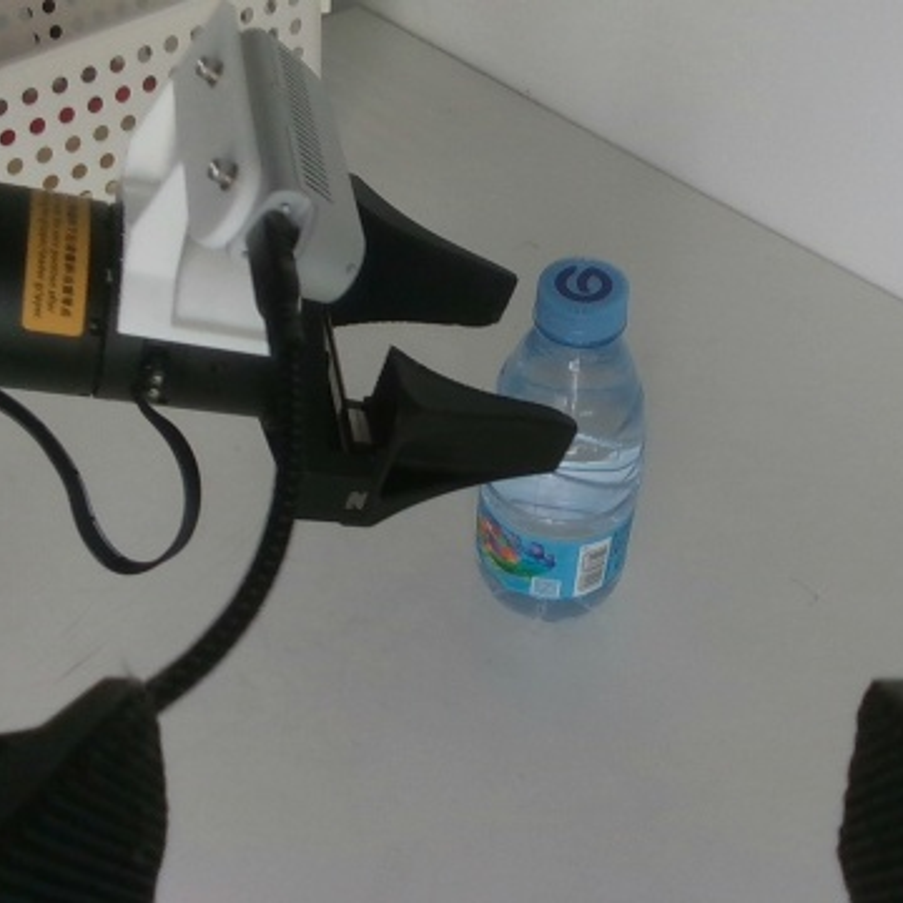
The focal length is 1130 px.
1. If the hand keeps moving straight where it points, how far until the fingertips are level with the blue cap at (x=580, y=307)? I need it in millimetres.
265 mm
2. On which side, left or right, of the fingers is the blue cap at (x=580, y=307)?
right
